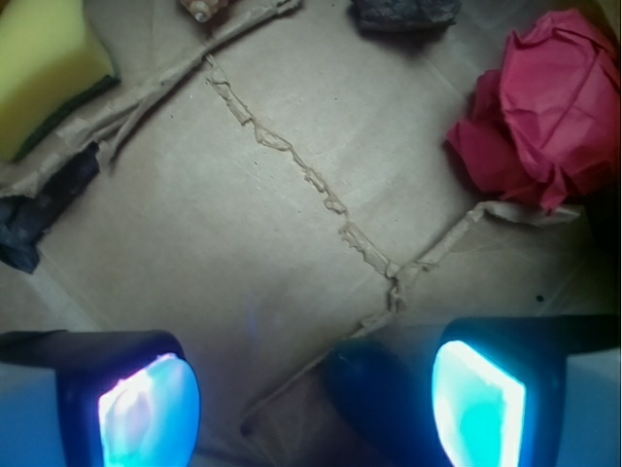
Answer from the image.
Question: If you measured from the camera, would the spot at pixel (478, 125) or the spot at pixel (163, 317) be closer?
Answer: The spot at pixel (478, 125).

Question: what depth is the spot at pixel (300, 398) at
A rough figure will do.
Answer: 11 cm.

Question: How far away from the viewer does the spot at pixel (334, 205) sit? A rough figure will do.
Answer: 11 cm.

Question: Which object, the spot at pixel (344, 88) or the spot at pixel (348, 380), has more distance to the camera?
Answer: The spot at pixel (344, 88).

